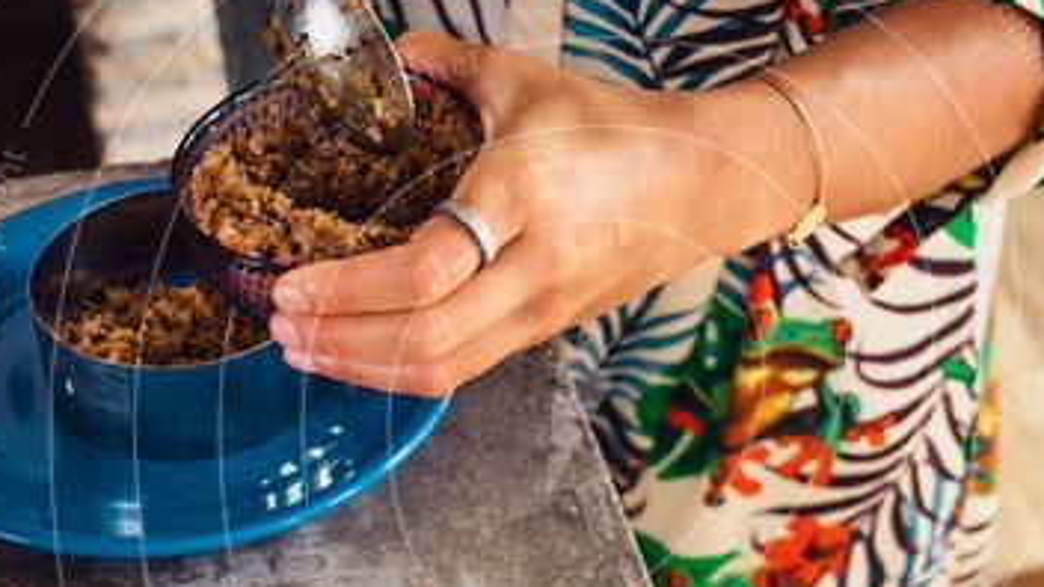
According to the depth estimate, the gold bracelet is 1050 mm from the camera.
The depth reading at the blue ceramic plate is 1040 mm.
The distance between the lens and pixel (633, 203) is 1008 mm.
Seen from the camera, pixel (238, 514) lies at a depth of 1029 mm.
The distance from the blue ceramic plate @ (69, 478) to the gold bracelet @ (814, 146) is 287 mm.
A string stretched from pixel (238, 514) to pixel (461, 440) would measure 96 mm.
